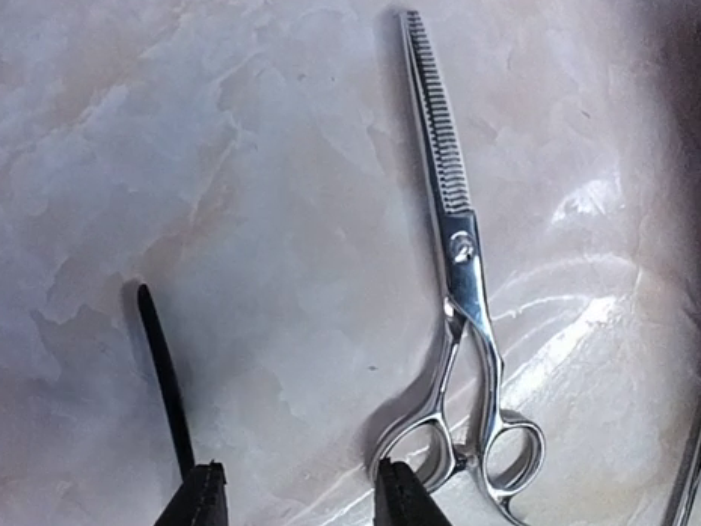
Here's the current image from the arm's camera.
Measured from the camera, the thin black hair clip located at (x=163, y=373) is 0.139 m away.
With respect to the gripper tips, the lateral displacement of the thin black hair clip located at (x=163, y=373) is 0.037 m left.
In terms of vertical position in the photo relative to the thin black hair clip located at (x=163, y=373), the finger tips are further down.
